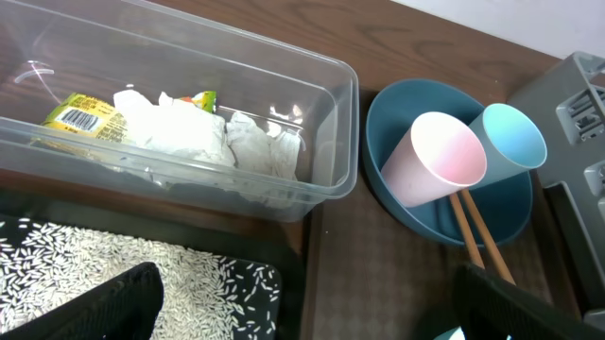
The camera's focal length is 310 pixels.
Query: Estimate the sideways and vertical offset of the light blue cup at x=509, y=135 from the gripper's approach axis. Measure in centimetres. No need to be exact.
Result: right by 22 cm / down by 4 cm
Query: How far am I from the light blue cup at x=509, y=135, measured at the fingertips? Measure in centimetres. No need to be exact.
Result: 34 cm
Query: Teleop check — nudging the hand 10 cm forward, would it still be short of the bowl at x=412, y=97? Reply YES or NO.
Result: YES
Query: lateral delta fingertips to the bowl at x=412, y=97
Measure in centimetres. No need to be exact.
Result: right by 13 cm
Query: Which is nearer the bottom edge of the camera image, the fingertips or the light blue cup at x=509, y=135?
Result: the fingertips
